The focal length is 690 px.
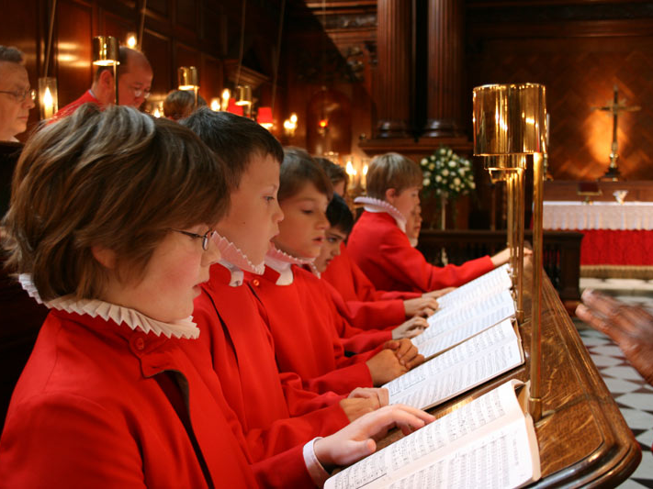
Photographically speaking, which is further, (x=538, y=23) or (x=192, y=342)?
(x=538, y=23)

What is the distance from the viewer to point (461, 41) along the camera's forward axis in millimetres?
8696

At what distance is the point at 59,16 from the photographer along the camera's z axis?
17.8 ft

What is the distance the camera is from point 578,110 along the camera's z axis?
10.6 metres

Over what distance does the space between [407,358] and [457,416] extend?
2.72 ft

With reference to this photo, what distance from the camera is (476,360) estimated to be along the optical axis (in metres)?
1.48

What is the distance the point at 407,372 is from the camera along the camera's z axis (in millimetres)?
1785

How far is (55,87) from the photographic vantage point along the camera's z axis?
128 inches

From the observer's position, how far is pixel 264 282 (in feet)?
6.04

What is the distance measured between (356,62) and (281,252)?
9198mm

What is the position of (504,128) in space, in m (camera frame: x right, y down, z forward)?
(0.33, -0.21, 1.27)

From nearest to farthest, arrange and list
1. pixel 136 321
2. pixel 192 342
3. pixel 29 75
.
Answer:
pixel 136 321
pixel 192 342
pixel 29 75

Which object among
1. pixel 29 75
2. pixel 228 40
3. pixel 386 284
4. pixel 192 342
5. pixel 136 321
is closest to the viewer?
pixel 136 321

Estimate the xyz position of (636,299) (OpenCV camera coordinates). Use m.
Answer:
(3.30, 0.59, 7.39)

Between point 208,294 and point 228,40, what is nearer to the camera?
point 208,294

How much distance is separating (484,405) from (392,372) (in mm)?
791

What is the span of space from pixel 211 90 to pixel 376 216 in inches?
213

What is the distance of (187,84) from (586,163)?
25.8ft

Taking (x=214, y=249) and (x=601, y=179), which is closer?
(x=214, y=249)

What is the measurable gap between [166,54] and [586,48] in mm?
6529

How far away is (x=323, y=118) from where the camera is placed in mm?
10775

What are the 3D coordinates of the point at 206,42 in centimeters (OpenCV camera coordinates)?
(-144, -242, 818)

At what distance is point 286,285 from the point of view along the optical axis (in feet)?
6.21
